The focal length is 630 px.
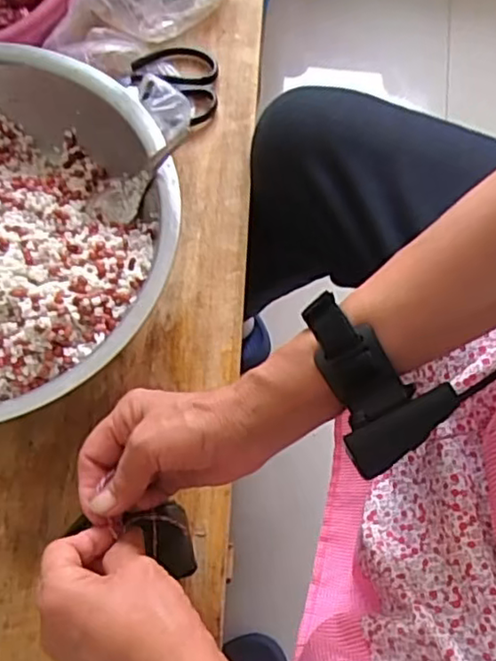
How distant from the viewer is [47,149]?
0.58m

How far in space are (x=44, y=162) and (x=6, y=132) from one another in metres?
0.04

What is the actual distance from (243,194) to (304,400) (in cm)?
27.9

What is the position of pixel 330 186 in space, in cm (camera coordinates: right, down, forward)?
(6.2, -10.7, 49.6)

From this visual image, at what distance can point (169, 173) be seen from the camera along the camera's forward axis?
490 millimetres

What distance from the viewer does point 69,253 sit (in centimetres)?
49.6

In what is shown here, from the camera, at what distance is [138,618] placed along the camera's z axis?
306 mm

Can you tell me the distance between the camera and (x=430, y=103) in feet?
8.04

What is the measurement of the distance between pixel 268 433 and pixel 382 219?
0.658 ft

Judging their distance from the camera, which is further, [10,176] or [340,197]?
[10,176]

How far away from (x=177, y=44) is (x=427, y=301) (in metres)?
0.44

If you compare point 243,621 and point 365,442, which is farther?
point 243,621

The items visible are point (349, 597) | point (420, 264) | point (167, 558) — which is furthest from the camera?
point (349, 597)

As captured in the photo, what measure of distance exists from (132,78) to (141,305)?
294mm

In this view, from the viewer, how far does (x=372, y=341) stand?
34.2 cm

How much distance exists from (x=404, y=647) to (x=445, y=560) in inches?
2.34

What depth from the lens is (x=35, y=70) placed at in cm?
53.7

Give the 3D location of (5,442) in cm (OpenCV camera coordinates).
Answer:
(-19.2, 9.0, 48.7)

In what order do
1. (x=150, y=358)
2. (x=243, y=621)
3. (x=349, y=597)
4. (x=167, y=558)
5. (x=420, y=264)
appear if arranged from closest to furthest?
1. (x=420, y=264)
2. (x=167, y=558)
3. (x=349, y=597)
4. (x=150, y=358)
5. (x=243, y=621)

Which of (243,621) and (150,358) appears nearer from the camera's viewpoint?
(150,358)

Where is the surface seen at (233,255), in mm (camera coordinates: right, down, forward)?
(-13, -63, 561)

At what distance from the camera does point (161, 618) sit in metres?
0.31

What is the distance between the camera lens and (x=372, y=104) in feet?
1.74
